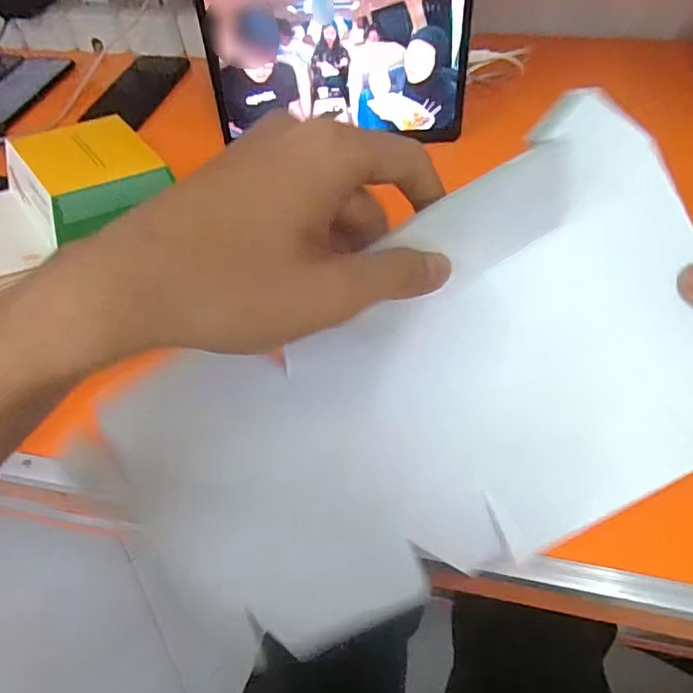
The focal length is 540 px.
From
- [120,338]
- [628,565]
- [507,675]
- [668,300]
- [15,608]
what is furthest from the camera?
[15,608]

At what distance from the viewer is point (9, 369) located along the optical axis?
0.164 m

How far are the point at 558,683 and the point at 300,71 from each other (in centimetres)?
63.6

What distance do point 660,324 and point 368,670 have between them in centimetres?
46.8

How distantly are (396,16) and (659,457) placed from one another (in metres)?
0.447

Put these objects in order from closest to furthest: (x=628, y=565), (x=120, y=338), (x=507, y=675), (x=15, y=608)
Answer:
(x=120, y=338)
(x=628, y=565)
(x=507, y=675)
(x=15, y=608)

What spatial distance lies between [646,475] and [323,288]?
192 mm

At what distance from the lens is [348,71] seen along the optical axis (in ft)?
1.766

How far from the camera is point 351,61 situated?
0.532m

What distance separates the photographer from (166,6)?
0.715m

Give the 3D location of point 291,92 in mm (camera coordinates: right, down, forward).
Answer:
(-56, -257, 552)

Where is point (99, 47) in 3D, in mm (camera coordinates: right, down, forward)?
(-346, -418, 766)

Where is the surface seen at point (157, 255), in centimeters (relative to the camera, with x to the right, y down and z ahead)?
(-5.7, -2.8, 16.5)

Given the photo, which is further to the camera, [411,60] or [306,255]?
[411,60]

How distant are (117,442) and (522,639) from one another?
44.9cm

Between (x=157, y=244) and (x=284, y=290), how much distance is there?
4.1 cm

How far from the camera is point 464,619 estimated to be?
557 mm

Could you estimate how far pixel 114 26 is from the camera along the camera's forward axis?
2.430ft

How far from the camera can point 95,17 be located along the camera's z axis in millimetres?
742

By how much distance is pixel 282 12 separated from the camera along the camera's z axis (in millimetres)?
504

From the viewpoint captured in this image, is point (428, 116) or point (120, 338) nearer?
point (120, 338)

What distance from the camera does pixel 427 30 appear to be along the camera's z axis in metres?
0.513
